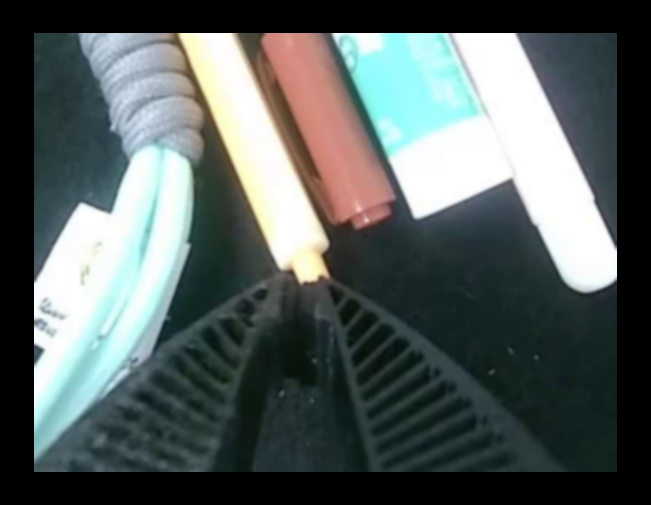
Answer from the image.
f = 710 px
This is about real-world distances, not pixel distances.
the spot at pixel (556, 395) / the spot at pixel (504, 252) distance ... 0.029 m
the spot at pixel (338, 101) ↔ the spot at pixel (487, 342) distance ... 0.055 m
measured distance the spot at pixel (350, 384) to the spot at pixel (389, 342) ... 0.012 m
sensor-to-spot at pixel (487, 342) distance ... 0.140 m
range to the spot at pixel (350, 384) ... 0.103 m
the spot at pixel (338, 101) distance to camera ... 0.131 m
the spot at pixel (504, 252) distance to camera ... 0.140 m
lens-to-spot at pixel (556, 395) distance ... 0.140 m
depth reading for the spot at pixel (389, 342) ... 0.111 m
